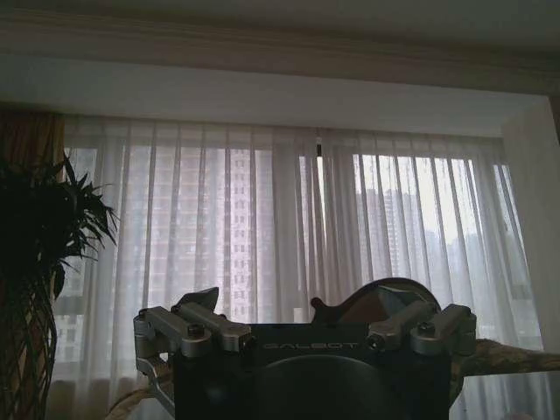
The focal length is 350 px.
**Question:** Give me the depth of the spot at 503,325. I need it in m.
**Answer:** Close to 2.79 metres.

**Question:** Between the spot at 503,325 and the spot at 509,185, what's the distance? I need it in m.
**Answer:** The distance is about 1.21 metres.

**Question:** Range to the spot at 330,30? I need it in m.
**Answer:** Approximately 1.98 metres.

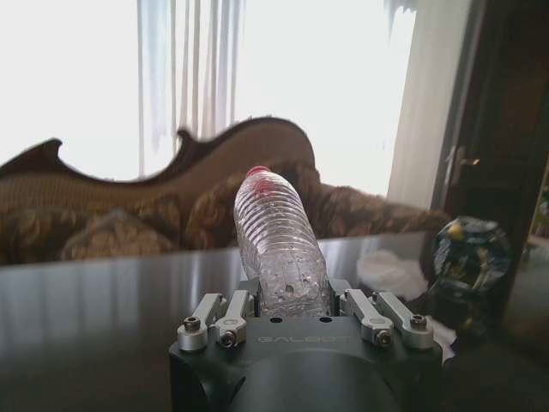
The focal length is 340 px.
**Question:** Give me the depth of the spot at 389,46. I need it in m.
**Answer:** Close to 2.85 metres.

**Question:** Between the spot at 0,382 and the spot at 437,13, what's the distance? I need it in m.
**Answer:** The distance is about 2.63 metres.

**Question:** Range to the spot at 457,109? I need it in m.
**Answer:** Approximately 2.03 metres.

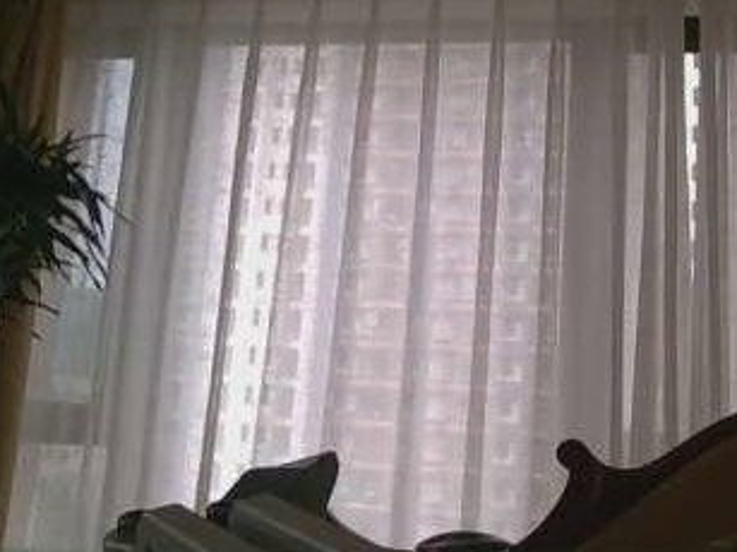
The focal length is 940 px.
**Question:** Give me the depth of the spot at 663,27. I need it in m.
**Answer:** Close to 2.60 metres.

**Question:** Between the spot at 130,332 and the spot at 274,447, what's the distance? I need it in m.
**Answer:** The distance is about 0.60 metres.

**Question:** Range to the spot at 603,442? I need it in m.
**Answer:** Approximately 2.41 metres.

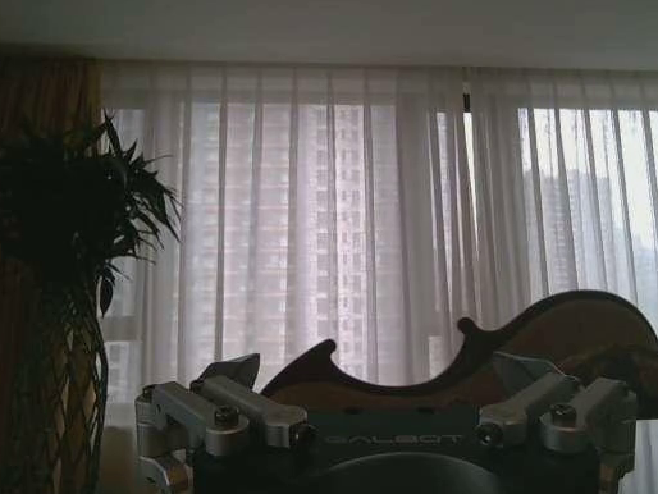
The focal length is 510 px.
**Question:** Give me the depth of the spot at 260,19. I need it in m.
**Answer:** Close to 2.17 metres.

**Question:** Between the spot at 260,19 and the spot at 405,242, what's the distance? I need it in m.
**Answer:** The distance is about 1.25 metres.

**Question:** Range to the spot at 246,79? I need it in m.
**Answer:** Approximately 2.71 metres.

